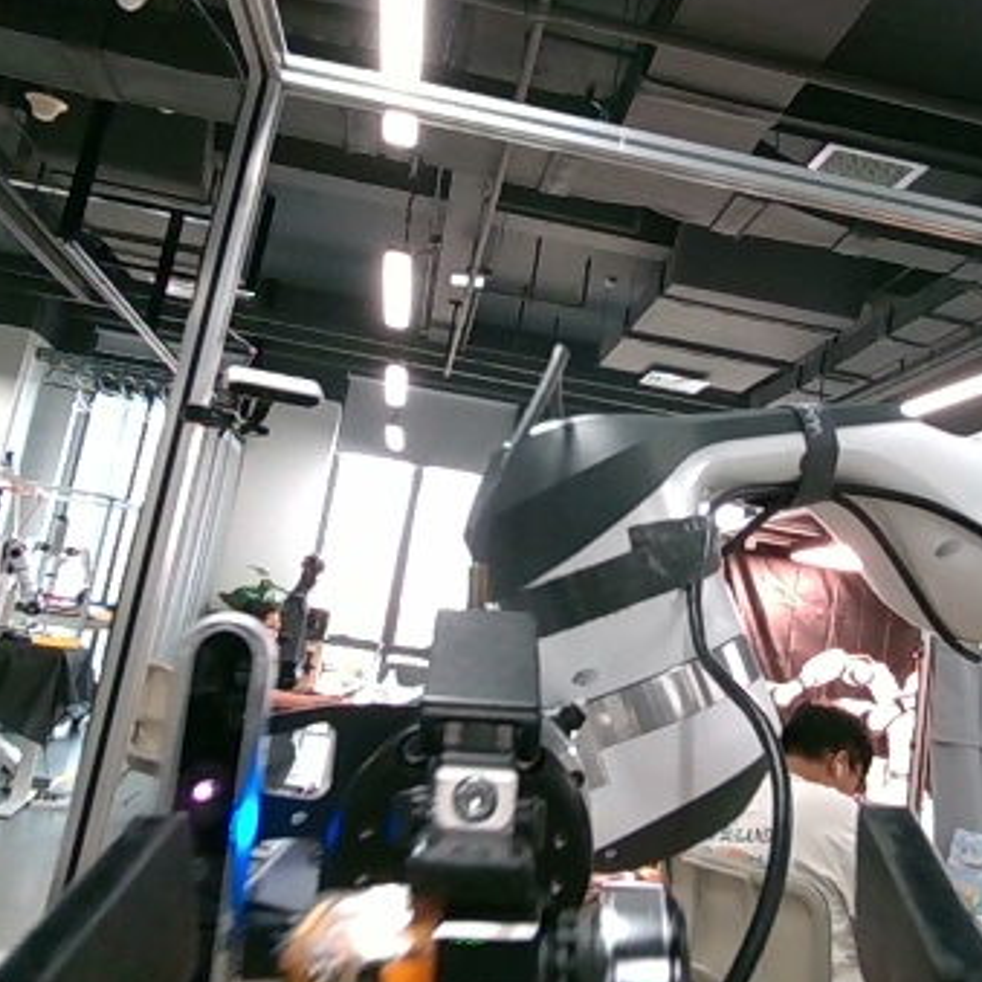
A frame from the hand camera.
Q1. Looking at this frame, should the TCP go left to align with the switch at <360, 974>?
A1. Yes

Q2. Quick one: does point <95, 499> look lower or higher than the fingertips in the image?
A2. Higher

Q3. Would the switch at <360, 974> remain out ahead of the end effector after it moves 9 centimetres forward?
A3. No

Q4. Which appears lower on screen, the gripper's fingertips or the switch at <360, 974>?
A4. The switch at <360, 974>

